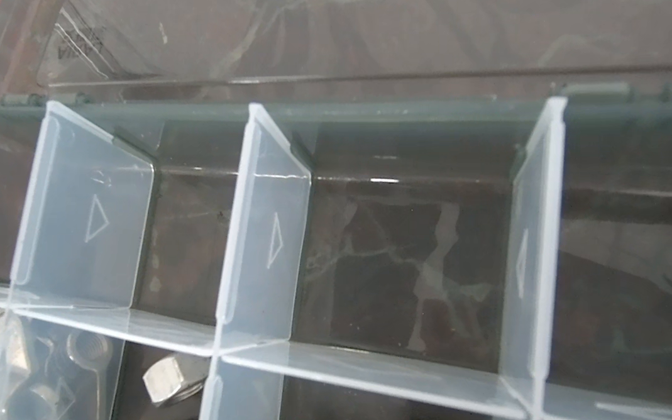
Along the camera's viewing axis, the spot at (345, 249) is 15.9cm out.
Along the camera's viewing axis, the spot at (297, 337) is 15.6cm out.
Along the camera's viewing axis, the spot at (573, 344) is 13.6cm out.
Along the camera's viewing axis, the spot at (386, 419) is 14.2cm out.
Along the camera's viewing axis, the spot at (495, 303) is 14.3cm out.
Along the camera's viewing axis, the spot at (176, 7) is 20.6cm out.
